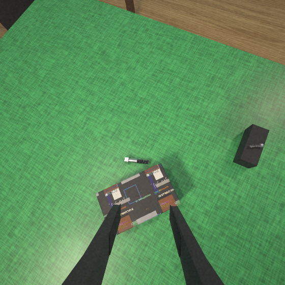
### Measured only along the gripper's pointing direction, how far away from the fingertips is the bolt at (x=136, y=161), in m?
0.196 m

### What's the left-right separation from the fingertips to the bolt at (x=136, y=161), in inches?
0.7 in left

